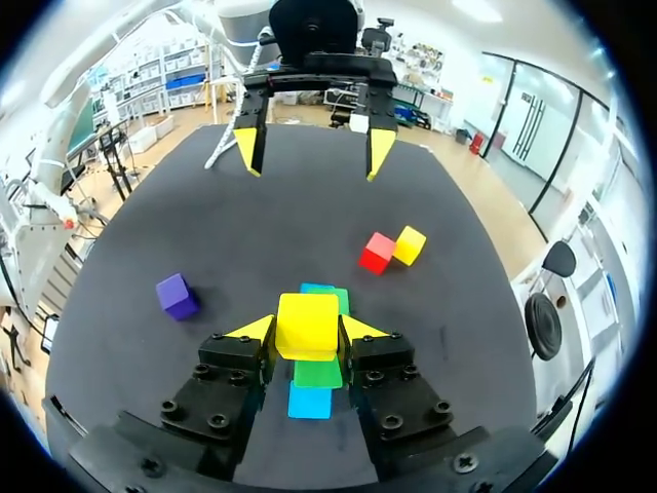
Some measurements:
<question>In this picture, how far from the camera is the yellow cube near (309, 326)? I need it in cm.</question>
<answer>9.4 cm</answer>
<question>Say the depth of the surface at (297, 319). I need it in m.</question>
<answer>0.096 m</answer>
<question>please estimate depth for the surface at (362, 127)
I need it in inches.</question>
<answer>81.7 in</answer>
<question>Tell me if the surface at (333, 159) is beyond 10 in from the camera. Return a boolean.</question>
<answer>true</answer>
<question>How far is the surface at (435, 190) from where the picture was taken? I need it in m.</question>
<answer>0.382 m</answer>
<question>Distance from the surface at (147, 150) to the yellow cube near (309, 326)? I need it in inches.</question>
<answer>120.5 in</answer>
